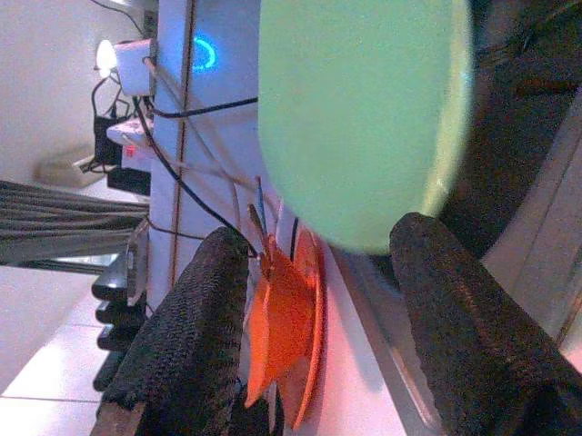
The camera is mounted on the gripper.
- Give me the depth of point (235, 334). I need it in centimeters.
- Estimated at 8.4 cm.
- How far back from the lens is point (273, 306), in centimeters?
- I'd estimate 38.1 cm.
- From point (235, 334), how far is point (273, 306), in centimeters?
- I'd say 30.4 cm.
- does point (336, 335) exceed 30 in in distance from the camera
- No
